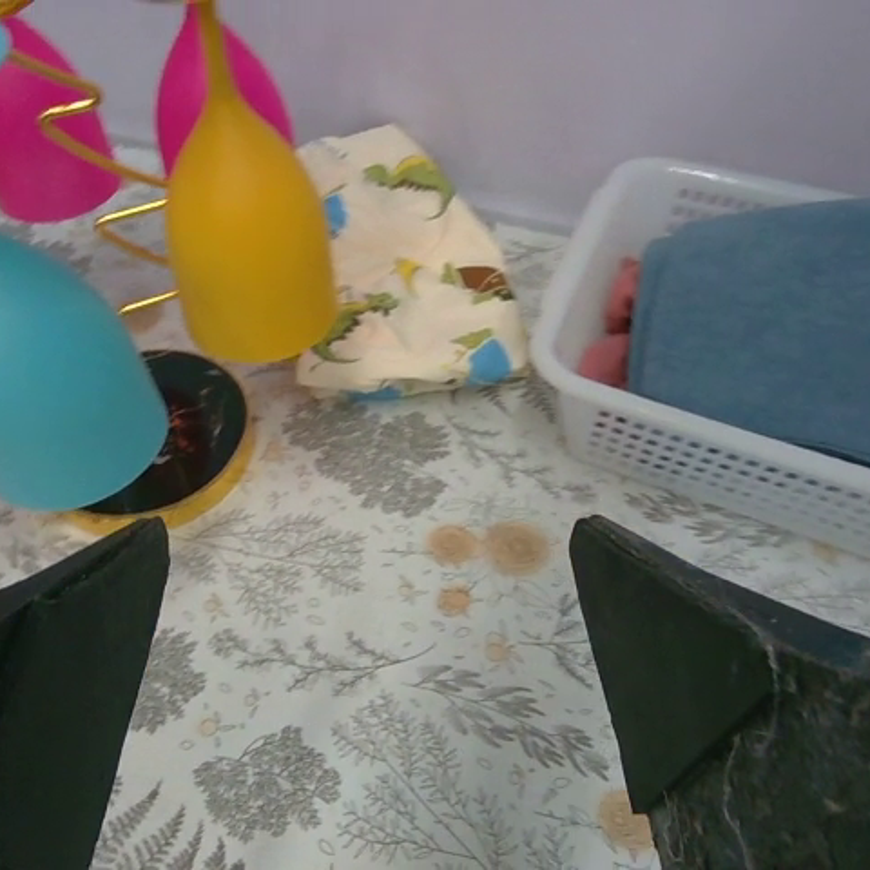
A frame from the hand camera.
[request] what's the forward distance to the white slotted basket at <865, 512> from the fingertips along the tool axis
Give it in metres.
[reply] 0.137 m
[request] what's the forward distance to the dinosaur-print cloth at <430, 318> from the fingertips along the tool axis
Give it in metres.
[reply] 0.319 m
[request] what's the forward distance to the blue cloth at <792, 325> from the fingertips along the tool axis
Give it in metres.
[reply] 0.273 m
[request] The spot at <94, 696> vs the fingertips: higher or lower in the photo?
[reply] lower
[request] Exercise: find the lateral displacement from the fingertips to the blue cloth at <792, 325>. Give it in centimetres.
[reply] 27.3 cm to the right
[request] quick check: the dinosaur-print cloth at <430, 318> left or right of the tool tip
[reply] right
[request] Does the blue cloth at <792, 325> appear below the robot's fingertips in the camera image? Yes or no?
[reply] no
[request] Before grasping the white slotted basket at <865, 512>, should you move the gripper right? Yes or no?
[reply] yes
